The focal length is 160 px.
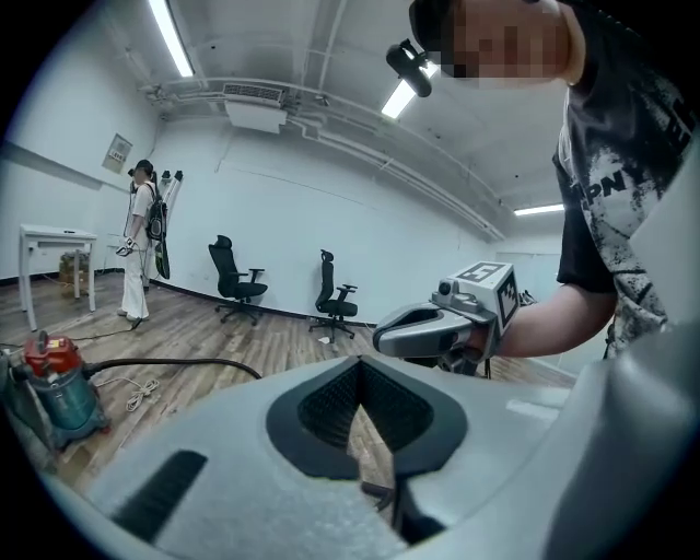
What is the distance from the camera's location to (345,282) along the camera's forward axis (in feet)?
9.009

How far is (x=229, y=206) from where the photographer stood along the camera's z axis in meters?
2.144

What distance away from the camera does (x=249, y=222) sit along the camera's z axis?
7.448ft

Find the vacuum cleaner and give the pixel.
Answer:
[55,388]

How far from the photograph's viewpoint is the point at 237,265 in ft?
7.388

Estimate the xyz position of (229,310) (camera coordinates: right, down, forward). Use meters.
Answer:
(-1.915, 0.473, 2.163)

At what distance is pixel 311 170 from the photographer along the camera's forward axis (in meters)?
2.484

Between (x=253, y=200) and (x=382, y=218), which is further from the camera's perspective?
(x=382, y=218)

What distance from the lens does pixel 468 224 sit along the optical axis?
354.8cm

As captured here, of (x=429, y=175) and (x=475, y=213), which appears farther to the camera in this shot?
(x=475, y=213)

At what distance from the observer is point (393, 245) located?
9.734 feet

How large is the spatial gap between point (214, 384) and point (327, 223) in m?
2.487

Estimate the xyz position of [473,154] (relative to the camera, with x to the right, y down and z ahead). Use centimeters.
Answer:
(219.9, -232.1, 226.4)

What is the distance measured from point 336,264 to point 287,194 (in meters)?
1.411

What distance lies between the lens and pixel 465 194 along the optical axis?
305.8cm

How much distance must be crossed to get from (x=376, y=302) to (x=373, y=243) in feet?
3.442

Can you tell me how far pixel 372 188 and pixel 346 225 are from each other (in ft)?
2.949

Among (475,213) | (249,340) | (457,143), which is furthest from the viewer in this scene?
(475,213)
